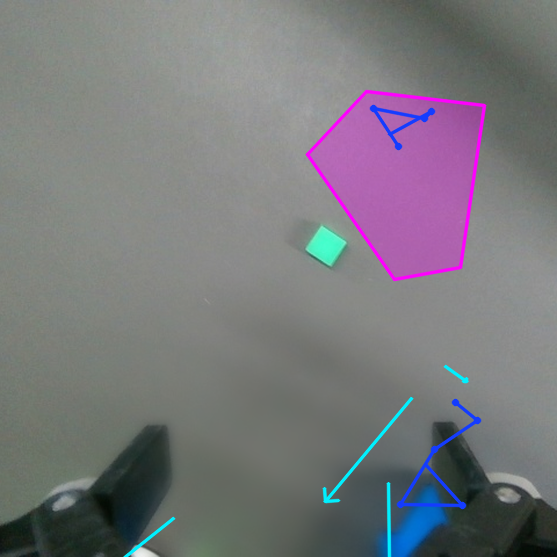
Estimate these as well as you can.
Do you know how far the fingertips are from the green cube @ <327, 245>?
Around 16.6in.

